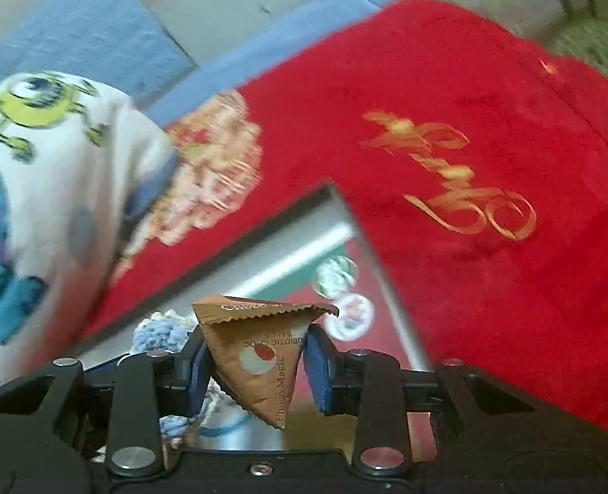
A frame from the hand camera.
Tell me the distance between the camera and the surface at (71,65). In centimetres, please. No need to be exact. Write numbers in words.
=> eighty-nine centimetres
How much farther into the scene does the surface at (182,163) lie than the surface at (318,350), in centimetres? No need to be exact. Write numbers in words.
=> forty-three centimetres
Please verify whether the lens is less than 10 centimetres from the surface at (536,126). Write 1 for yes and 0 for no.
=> 0
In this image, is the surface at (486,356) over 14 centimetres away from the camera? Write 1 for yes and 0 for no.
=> 1
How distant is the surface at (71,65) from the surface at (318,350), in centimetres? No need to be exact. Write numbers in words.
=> one hundred nine centimetres
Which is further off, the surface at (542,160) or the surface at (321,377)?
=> the surface at (542,160)
